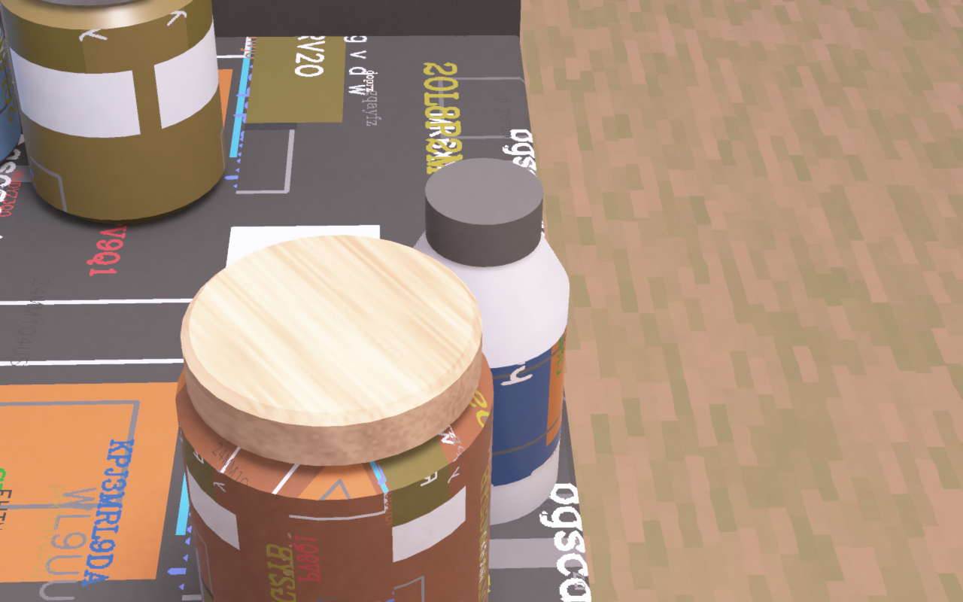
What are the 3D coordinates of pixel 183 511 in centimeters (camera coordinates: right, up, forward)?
(-8.3, -5.9, 45.4)

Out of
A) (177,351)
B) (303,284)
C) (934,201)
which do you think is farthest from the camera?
(934,201)

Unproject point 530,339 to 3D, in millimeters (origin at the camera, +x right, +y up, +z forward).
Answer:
(12, -10, 415)

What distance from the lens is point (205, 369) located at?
0.34m

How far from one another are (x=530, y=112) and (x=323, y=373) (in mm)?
1768

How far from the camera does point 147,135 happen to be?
0.54 m

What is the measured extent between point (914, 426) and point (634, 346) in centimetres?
29.7

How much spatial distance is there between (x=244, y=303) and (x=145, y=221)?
221 millimetres

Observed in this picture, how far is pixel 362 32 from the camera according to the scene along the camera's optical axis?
2.647 ft

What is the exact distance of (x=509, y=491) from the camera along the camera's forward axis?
0.45 metres

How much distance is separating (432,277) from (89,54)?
0.666 ft

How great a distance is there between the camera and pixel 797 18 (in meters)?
2.29

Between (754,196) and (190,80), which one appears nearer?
(190,80)

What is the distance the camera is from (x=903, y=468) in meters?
1.57

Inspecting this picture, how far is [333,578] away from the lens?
0.35m

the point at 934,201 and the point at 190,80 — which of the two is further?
the point at 934,201

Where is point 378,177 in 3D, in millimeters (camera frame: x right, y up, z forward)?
(-38, 45, 588)

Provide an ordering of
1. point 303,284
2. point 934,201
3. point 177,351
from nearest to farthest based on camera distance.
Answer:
point 303,284
point 177,351
point 934,201

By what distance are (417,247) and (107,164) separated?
163mm

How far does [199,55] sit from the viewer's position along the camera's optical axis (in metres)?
0.54

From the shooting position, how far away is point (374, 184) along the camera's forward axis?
1.915 feet

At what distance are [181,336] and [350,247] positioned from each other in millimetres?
46
